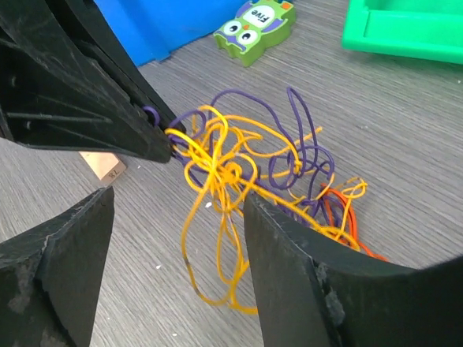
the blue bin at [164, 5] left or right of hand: Left.
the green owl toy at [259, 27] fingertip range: 23.1 cm.
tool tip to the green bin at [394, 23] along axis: 14.3 cm.
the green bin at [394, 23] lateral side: Right.
